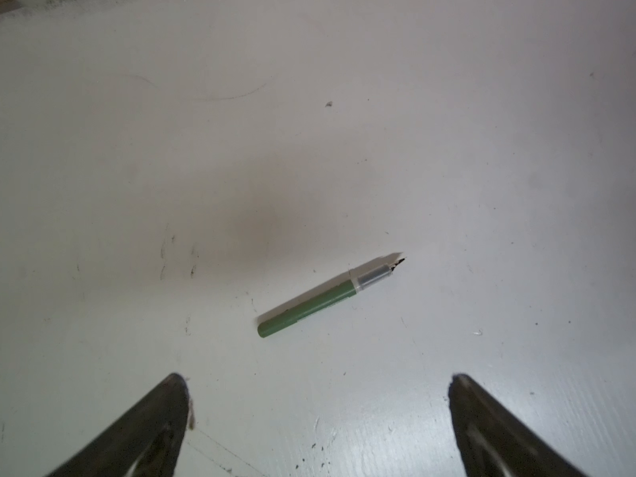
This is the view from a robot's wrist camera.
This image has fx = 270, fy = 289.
Quick one: depth of point (435,270) (mm)? Approx. 209 millimetres
How far off is the green pen seen at (311,303) from whoever took this picture (mm)? Approx. 202 millimetres
Camera-to-white table seen at (104,165) range (mm)? Approx. 231 millimetres
Looking at this photo, is point (194,400) or point (222,40) farther from where the picture was taken? Point (222,40)
How far away from the viewer does point (484,163) sit (mm)? Approx. 218 millimetres
Need depth of point (387,36) from the camera. Use mm. Approx. 236 millimetres
Where along the depth axis is point (47,218), counting from the camera (mm)? Approx. 227 millimetres
Under 400 millimetres from the camera, point (223,419)? Yes
